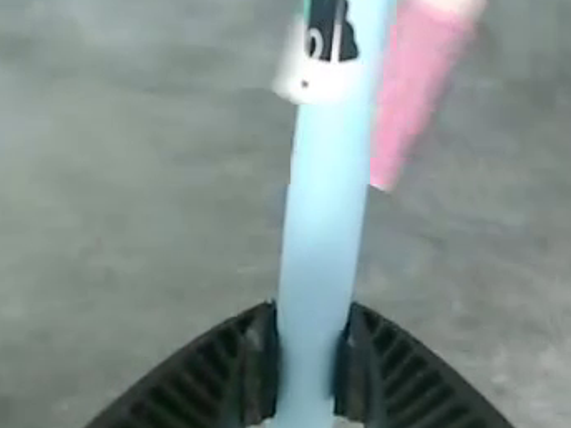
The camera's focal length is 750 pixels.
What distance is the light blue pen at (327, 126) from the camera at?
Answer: It's roughly 4.6 inches from the lens.
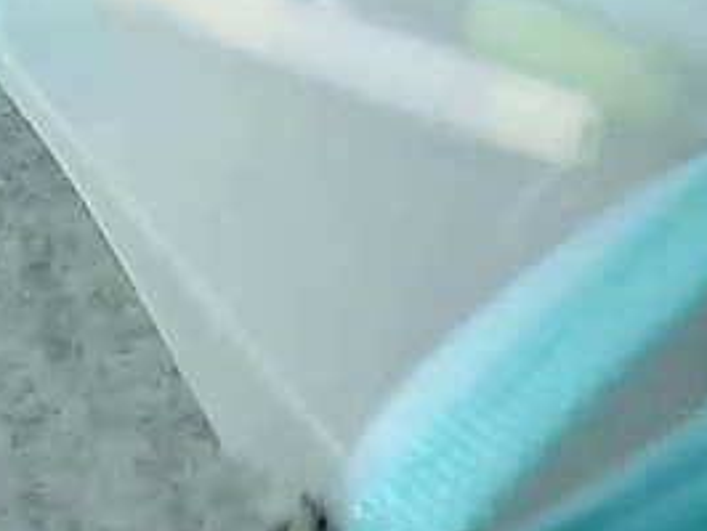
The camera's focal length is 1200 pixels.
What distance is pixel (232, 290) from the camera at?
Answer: It's roughly 7.7 inches from the lens.
